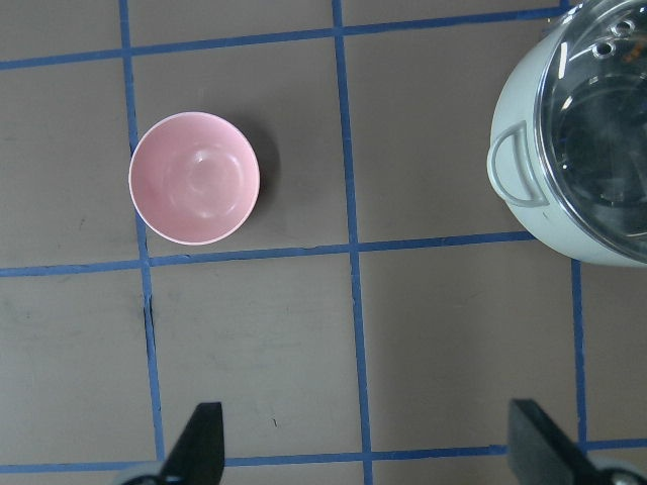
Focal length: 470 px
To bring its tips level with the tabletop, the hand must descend 37 cm.
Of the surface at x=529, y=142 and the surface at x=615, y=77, the surface at x=529, y=142 is higher.
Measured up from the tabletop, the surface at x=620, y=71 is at 5 cm.
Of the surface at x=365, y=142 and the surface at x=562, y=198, the surface at x=562, y=198 is higher.
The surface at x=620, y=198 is 5 cm above the tabletop.
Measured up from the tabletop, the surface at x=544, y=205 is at 12 cm.
